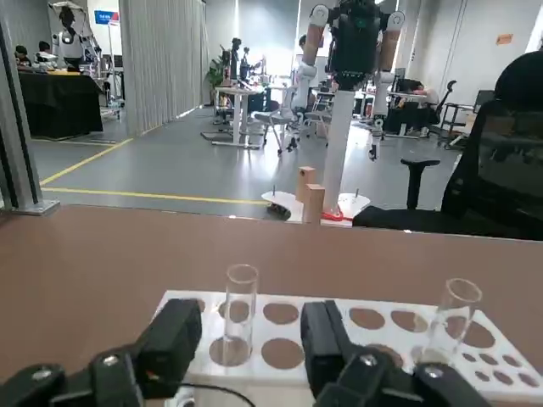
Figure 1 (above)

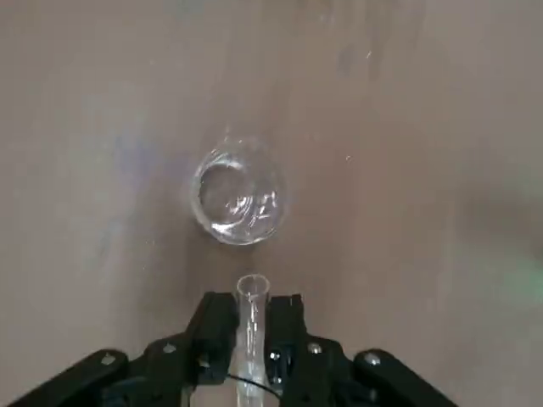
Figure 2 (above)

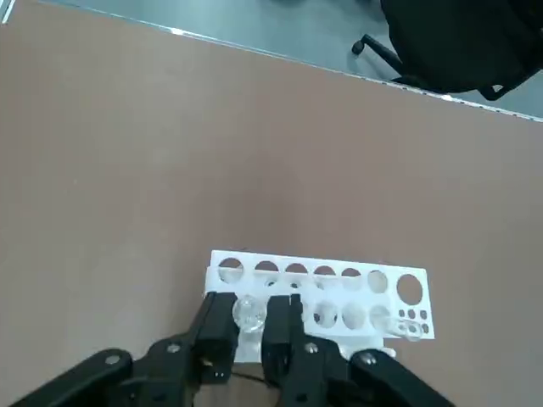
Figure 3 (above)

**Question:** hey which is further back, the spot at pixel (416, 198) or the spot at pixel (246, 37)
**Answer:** The spot at pixel (246, 37)

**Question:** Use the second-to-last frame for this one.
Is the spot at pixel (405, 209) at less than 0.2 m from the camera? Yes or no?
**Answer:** No

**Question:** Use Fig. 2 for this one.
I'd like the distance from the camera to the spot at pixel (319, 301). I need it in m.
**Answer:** 0.38 m

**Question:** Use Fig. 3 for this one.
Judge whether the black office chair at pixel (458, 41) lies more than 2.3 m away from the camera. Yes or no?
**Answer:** No

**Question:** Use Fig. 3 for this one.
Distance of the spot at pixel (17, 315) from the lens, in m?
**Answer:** 0.32 m

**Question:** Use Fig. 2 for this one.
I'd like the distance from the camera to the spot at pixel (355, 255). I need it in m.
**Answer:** 0.39 m

